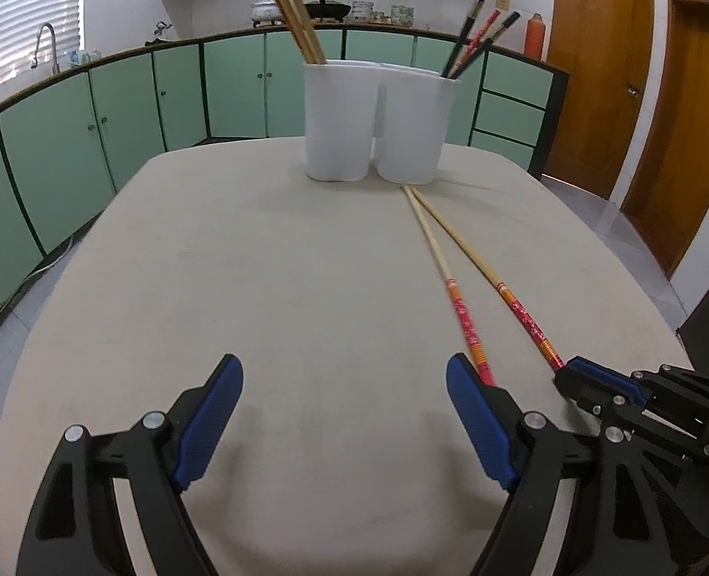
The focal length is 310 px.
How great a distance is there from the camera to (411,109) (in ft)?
0.840

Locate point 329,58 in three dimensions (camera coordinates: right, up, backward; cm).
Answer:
(-12.6, 123.2, -132.4)

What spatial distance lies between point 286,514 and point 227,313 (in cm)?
11.9

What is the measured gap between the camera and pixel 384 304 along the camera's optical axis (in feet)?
0.621

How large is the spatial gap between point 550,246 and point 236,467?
308 mm

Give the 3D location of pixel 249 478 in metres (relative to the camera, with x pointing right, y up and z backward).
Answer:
(-0.045, -0.083, -0.110)

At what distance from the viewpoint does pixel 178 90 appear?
1.331m

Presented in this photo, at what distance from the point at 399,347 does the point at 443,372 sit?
28 mm

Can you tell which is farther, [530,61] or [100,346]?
[530,61]

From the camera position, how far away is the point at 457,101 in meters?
1.341

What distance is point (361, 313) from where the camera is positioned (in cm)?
18.4

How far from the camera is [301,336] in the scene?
16.8 cm

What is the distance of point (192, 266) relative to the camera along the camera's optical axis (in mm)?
203

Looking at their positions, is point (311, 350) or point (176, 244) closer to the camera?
point (311, 350)

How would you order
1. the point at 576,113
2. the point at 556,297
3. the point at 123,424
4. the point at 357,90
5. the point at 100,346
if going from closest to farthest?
1. the point at 123,424
2. the point at 100,346
3. the point at 556,297
4. the point at 357,90
5. the point at 576,113

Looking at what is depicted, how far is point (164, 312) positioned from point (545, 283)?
0.281m

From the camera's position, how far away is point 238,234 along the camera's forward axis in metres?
0.232
